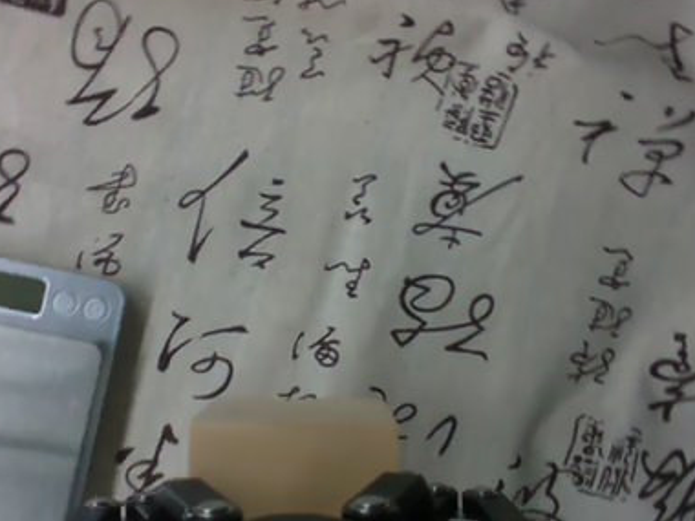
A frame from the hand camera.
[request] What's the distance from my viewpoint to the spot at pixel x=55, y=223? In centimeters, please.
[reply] Approximately 33.1 centimeters.
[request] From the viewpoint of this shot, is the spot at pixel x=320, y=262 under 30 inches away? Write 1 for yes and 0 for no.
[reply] 1
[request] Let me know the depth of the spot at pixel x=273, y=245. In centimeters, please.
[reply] Approximately 33.8 centimeters.
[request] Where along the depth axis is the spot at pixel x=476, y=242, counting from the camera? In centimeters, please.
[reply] Approximately 34.4 centimeters.
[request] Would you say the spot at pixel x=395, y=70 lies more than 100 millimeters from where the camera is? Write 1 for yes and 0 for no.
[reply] 1
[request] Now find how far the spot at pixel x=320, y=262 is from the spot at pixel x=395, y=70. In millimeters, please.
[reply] Approximately 84 millimeters.
